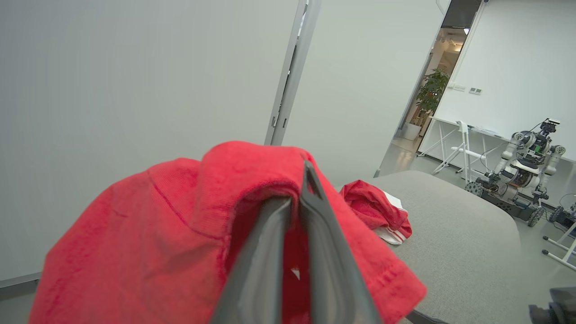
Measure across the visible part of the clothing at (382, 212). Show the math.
Actual size ≈ 17.3 cm
Edges: (349, 183), (409, 236)
Apparent size = √((409 − 349)² + (236 − 183)²) = 80 px
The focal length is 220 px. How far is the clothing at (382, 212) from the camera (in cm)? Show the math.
Distance from the camera = focal length × actual size / apparent size = 220 × 17.3 / 80 = 47.6 cm
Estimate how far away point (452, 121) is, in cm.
353.2
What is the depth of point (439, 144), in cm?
367.4
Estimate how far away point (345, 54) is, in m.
0.823
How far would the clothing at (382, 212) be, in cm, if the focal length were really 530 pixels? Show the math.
Distance from the camera = focal length × actual size / apparent size = 530 × 17.3 / 80 = 114.6 cm
